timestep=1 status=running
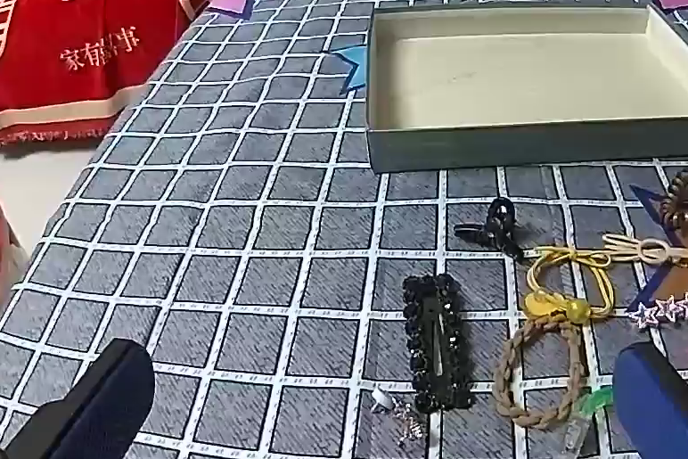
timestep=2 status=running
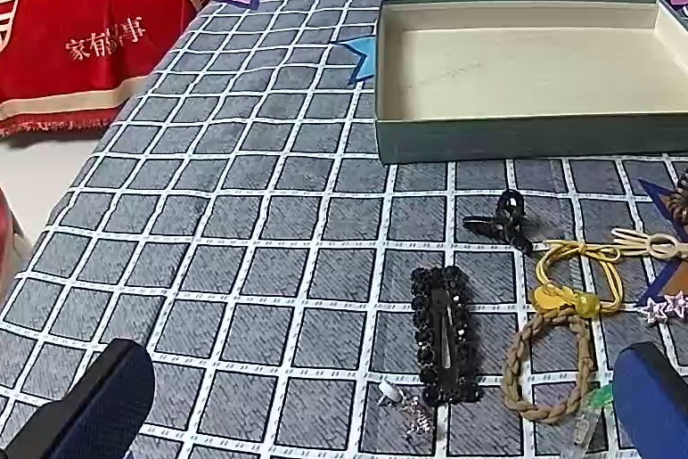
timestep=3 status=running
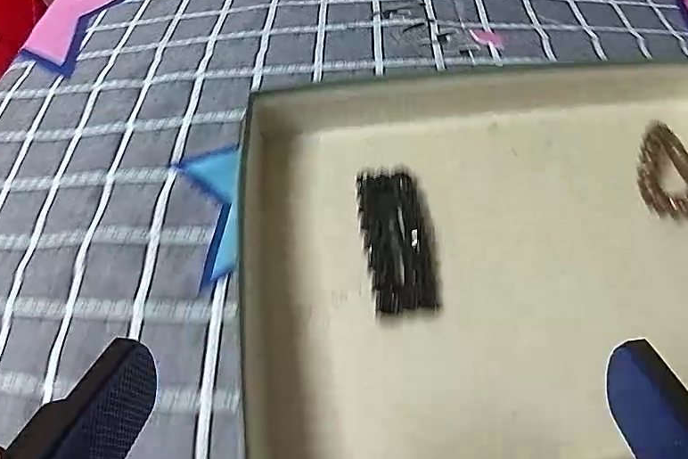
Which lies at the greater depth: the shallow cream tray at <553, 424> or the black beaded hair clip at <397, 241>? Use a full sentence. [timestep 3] Ranking the shallow cream tray at <553, 424> and the black beaded hair clip at <397, 241> by depth, the farther comes out as the black beaded hair clip.
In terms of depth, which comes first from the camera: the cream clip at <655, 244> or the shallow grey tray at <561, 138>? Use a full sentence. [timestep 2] Looking at the cream clip at <655, 244> and the shallow grey tray at <561, 138>, what sits nearer the lens is the cream clip.
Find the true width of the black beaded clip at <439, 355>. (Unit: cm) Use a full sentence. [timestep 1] The true width of the black beaded clip at <439, 355> is 3.2 cm.
